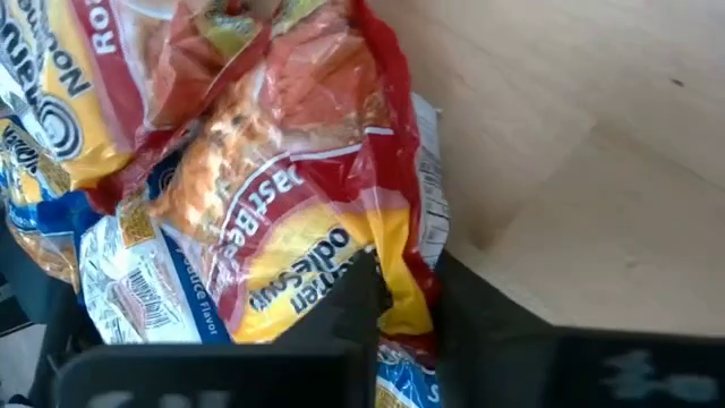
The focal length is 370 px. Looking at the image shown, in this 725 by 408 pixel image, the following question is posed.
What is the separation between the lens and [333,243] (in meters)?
0.10

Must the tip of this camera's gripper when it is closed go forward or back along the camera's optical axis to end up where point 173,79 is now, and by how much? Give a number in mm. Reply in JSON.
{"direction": "forward", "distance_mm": 23}

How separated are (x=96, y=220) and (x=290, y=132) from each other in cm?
15.6

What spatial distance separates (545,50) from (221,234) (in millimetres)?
114

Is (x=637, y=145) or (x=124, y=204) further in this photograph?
(x=124, y=204)

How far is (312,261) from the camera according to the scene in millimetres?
108

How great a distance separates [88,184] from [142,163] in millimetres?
34

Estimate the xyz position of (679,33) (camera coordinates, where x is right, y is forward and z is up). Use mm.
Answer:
(68, 78, 37)

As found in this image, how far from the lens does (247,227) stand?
0.12 metres

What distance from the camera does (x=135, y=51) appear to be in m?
0.14

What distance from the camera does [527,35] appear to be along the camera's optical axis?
94 millimetres

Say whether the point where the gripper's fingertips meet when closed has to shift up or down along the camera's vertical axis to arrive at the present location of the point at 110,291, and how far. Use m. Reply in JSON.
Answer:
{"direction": "down", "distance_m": 0.026}

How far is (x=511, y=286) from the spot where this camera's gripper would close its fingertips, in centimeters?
3.4

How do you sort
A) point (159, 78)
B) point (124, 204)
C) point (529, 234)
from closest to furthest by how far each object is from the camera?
point (529, 234)
point (159, 78)
point (124, 204)

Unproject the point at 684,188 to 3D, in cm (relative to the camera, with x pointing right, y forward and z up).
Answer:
(7.3, 8.2, 0.4)

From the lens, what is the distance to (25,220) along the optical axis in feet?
0.78

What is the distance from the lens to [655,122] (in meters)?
0.08

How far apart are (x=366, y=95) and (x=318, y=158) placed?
0.88 inches

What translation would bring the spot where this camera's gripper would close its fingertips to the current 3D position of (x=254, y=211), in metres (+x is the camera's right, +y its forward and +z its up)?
(-0.046, 0.009, 0.016)

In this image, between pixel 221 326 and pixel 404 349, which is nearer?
pixel 404 349

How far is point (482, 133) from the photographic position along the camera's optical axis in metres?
0.10

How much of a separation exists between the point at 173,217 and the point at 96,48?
72 mm

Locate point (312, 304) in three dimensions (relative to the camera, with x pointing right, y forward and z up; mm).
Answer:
(-15, 108, -29)

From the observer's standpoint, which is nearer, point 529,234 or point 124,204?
point 529,234

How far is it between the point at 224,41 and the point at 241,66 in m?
0.01

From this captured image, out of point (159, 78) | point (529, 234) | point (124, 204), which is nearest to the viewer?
point (529, 234)

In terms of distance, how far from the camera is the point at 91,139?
0.15 metres
